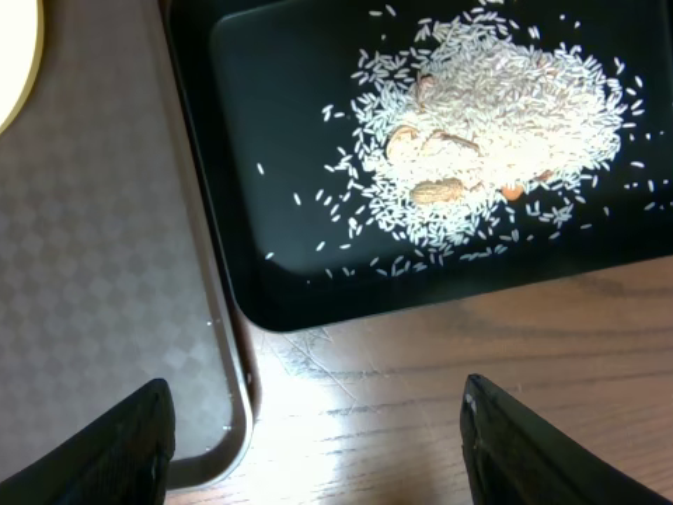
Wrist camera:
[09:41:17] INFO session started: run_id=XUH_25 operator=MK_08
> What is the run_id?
The run_id is XUH_25.
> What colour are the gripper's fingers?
Black
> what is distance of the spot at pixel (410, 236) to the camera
27.0 cm
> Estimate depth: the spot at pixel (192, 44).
24.6 cm
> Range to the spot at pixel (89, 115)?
25.7 cm
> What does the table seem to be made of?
The table seems to be made of wood.
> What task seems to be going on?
Picking peanuts out of rice
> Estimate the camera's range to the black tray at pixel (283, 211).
26.7 cm
